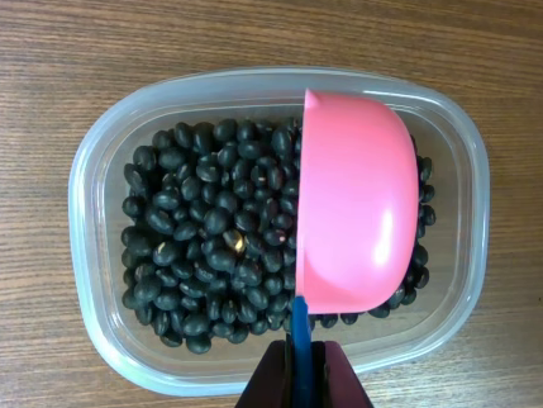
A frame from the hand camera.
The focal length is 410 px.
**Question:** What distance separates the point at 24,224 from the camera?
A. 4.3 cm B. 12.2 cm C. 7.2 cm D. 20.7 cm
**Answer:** D. 20.7 cm

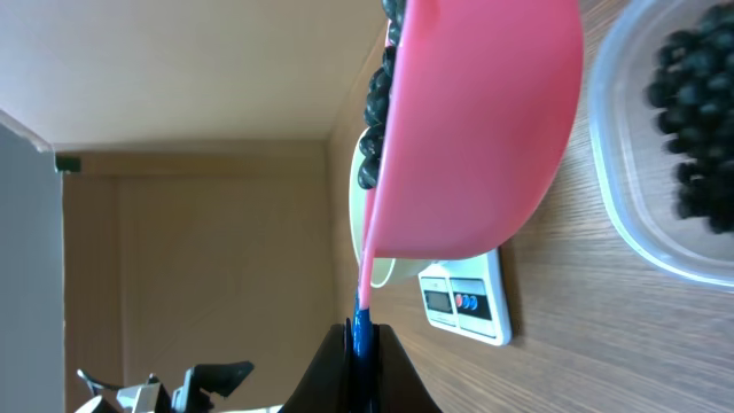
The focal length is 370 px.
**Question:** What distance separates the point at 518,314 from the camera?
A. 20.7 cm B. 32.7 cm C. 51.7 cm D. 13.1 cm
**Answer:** B. 32.7 cm

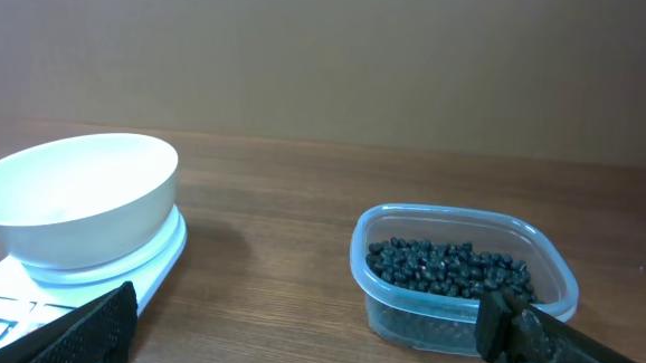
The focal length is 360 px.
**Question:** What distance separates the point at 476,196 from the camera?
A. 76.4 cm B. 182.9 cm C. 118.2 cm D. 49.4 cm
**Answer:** D. 49.4 cm

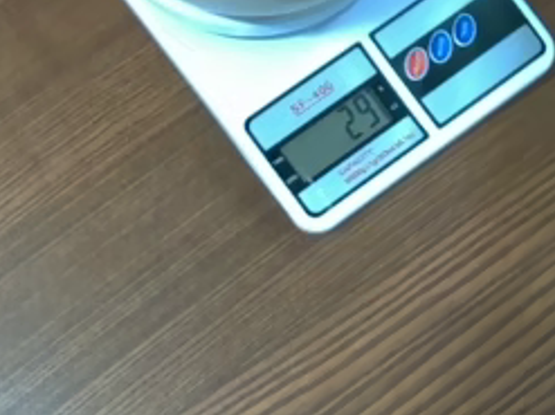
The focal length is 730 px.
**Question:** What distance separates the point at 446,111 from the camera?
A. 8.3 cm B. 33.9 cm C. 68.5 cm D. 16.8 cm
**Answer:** B. 33.9 cm

